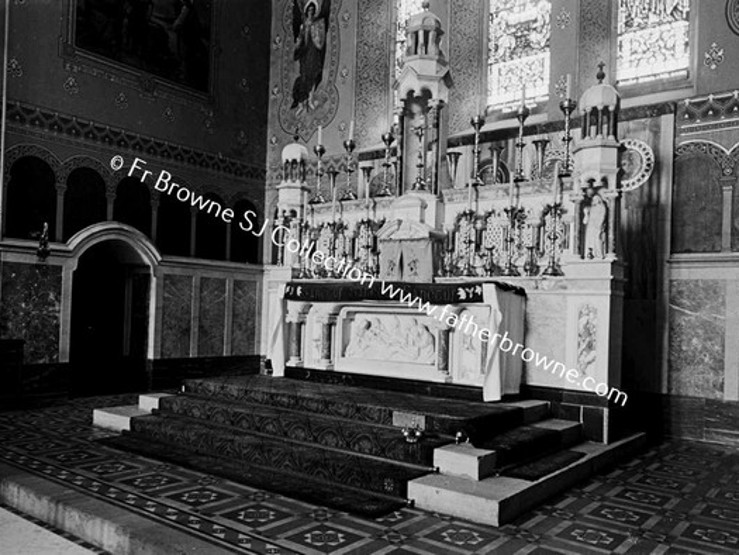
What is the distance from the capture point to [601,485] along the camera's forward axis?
5.40m

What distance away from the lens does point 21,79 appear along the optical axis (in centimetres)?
936

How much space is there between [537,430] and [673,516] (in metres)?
1.47

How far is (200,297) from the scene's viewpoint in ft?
37.8

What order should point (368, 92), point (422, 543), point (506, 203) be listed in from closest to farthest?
1. point (422, 543)
2. point (506, 203)
3. point (368, 92)

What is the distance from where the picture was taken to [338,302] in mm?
7668

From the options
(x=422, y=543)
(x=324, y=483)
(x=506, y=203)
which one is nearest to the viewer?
(x=422, y=543)

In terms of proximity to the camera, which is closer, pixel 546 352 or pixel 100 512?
pixel 100 512

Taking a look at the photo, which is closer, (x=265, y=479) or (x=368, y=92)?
(x=265, y=479)

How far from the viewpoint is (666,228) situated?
318 inches

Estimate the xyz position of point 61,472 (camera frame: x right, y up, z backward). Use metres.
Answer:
(-2.46, -1.56, -5.25)

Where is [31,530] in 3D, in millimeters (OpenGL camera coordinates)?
(-2082, -1557, -4049)

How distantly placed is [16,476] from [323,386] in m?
3.17

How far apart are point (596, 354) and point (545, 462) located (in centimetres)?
150

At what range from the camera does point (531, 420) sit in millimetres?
6307

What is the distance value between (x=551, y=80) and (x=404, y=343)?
4487 millimetres

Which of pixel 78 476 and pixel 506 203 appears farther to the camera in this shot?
pixel 506 203

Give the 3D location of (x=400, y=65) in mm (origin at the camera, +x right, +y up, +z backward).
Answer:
(521, 3569, -11062)

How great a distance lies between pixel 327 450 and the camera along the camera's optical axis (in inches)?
218

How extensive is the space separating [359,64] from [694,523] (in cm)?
927

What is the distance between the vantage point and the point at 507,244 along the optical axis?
24.2ft

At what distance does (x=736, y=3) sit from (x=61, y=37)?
921 cm

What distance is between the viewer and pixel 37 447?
6.16 meters
